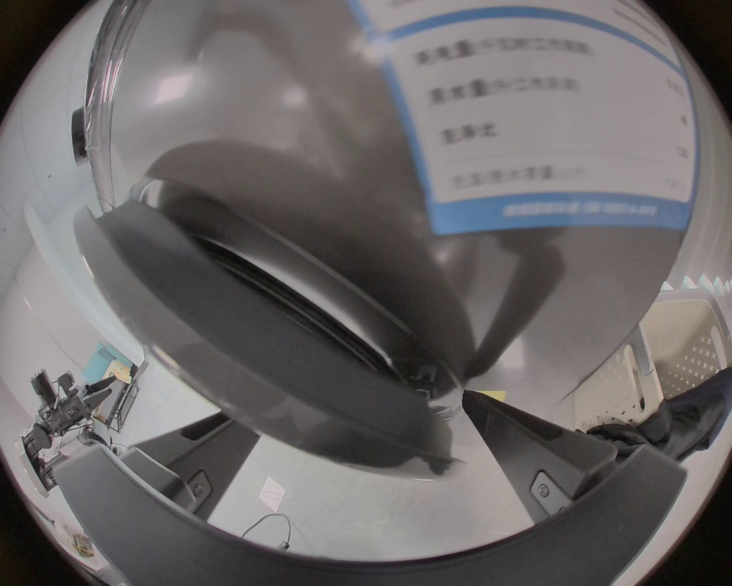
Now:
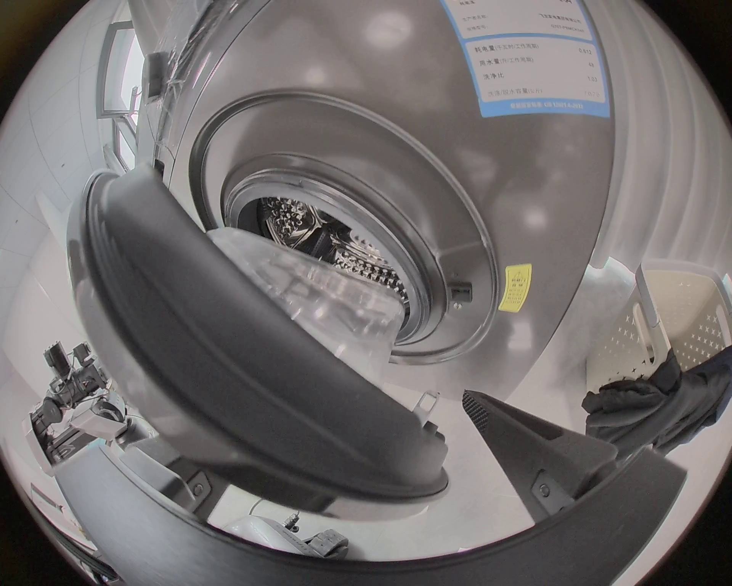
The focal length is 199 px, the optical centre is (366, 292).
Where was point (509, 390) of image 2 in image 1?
hidden
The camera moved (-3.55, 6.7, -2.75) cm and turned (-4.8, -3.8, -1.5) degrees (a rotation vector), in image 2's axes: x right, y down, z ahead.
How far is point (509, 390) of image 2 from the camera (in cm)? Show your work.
Same point in image 1: hidden, so can't triangulate
Estimated depth ≈ 27.2 cm
